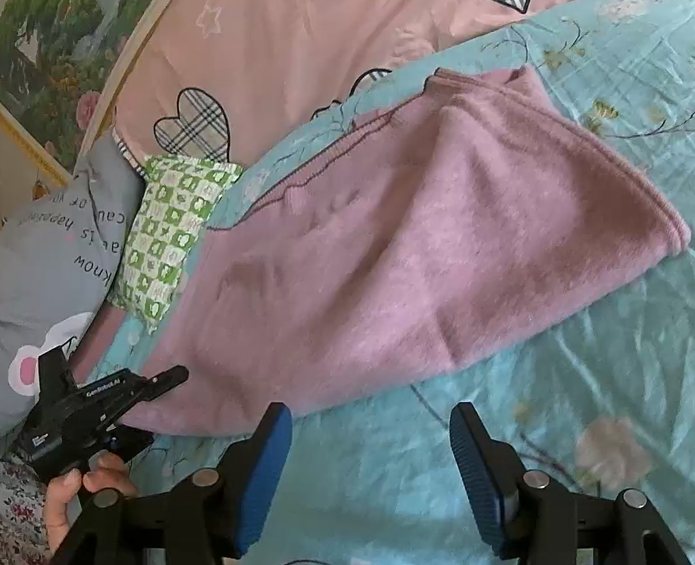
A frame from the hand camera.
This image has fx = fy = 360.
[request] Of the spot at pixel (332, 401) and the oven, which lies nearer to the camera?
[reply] oven not visible
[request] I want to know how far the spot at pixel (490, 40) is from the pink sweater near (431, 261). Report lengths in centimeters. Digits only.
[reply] 34.6
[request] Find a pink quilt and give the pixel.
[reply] (316, 25)
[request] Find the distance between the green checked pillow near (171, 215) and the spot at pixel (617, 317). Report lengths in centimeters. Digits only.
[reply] 69.9
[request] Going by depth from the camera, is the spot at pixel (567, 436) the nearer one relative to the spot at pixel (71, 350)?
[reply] yep
